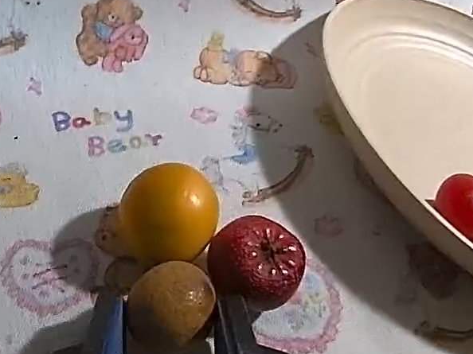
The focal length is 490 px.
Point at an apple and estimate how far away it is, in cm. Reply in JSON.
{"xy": [256, 260], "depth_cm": 12.7}
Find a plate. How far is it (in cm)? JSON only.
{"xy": [434, 95], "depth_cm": 21.4}
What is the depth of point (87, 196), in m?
0.160
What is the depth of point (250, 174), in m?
0.175
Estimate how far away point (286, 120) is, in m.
0.197
